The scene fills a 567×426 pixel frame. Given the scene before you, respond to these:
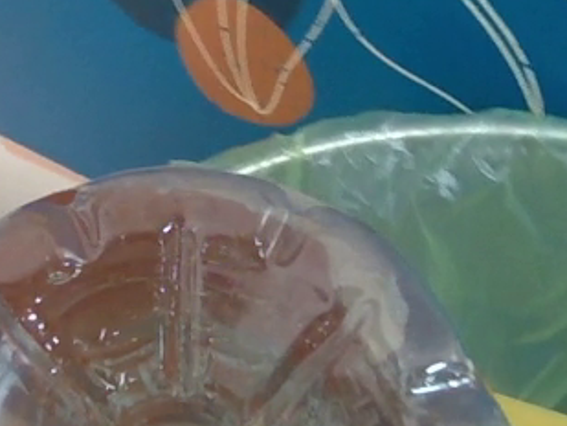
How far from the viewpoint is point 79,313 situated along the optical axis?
0.069 meters

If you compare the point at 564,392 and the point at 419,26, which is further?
the point at 564,392

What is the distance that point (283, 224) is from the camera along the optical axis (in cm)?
7.4

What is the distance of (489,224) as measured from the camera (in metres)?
0.214

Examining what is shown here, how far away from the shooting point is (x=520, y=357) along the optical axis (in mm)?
253

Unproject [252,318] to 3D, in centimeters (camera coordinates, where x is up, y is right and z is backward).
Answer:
(-1.0, -0.3, -7.1)

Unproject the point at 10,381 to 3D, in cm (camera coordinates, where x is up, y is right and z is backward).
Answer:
(-1.6, -2.5, -6.6)

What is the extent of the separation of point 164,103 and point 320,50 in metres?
0.099

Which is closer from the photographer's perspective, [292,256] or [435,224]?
[292,256]

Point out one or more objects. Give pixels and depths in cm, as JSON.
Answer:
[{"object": "brown label", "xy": [83, 318], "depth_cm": 6.9}, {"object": "bin", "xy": [564, 237], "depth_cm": 21.1}]

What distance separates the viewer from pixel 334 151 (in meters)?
0.205

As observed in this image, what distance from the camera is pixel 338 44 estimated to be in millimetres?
232

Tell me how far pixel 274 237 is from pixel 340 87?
180 mm

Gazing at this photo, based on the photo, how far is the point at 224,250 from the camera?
0.072 m

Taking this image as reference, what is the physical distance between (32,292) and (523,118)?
6.48 inches

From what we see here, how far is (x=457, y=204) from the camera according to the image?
0.694 feet

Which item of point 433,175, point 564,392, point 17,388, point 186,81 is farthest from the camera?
point 186,81

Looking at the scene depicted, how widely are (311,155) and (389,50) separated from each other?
0.046 metres
